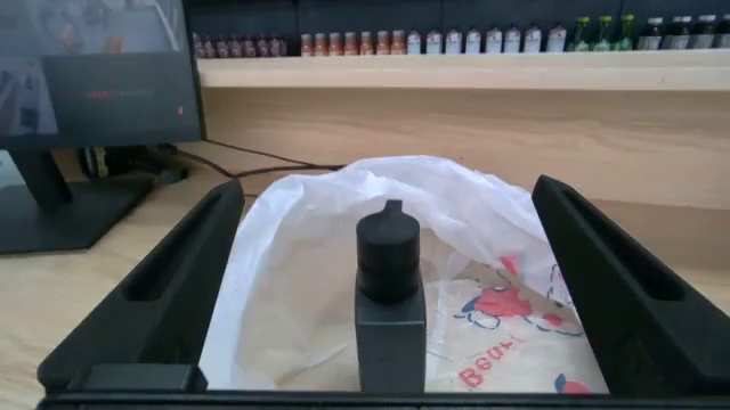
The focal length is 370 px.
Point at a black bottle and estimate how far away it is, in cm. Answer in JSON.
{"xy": [389, 289], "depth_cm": 17.1}
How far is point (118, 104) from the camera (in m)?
0.417
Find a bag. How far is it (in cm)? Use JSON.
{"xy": [508, 345], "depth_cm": 27.9}
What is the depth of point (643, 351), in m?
0.072
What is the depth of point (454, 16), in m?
1.719
